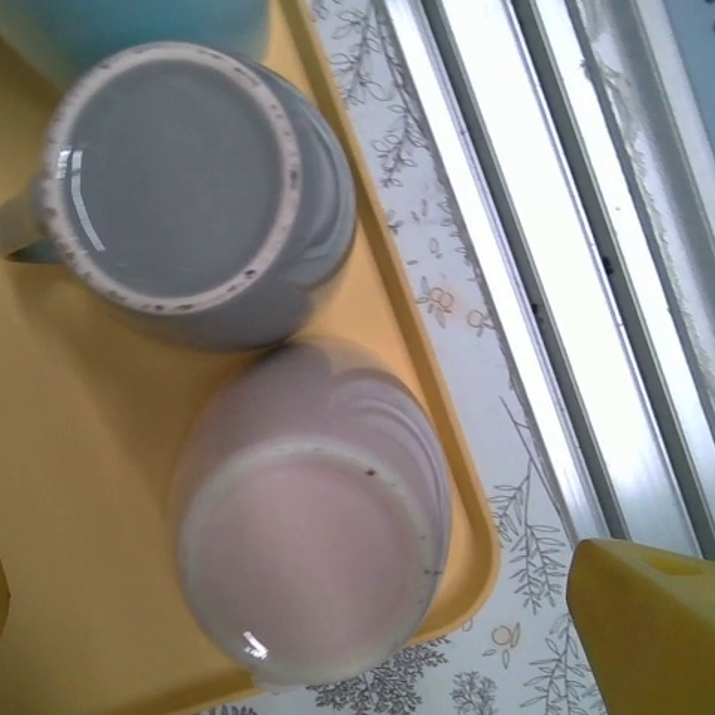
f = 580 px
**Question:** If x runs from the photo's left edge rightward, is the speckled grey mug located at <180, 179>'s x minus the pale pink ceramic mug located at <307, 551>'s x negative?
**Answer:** Yes.

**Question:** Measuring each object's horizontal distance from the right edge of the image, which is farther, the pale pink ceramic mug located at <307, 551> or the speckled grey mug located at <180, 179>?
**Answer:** The speckled grey mug.

